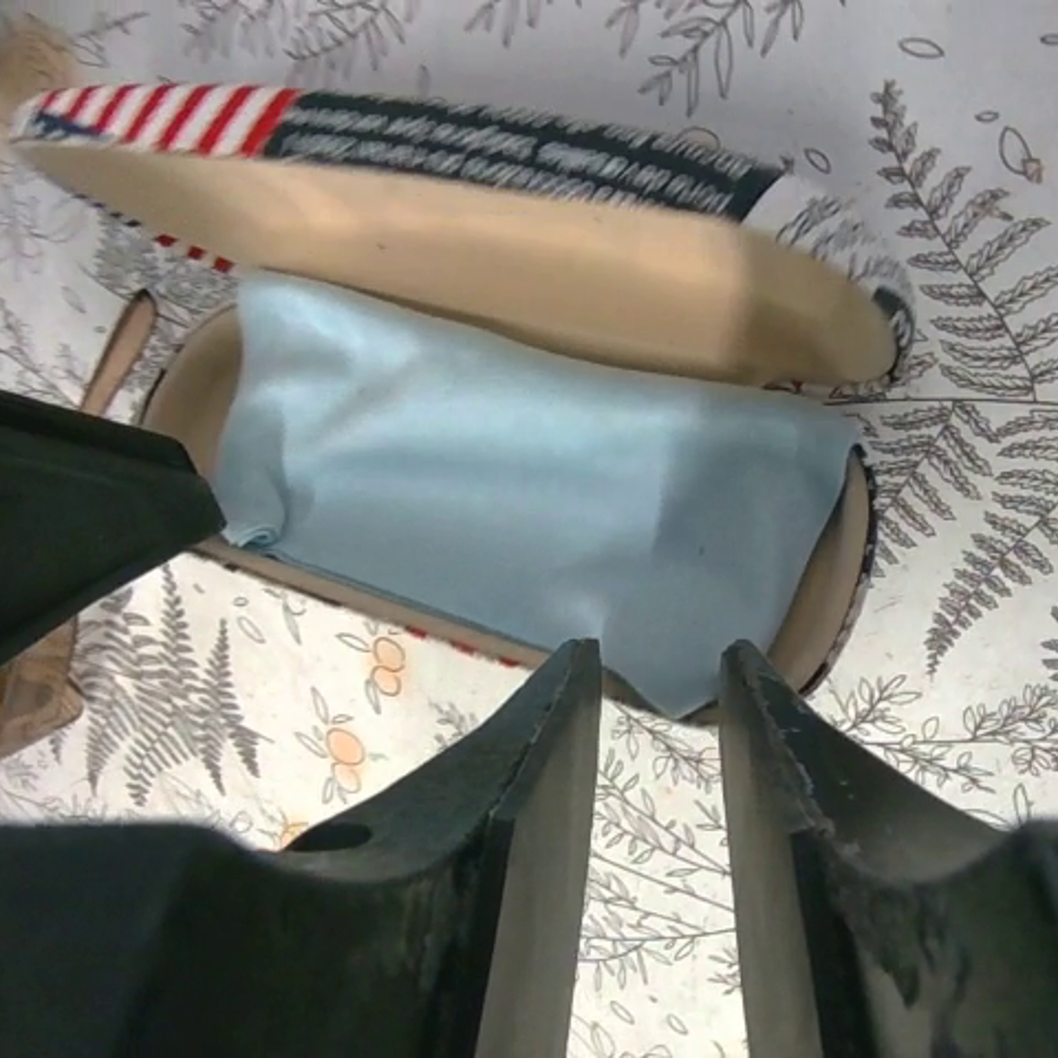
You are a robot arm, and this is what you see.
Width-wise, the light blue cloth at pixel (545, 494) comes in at 5.1 centimeters.
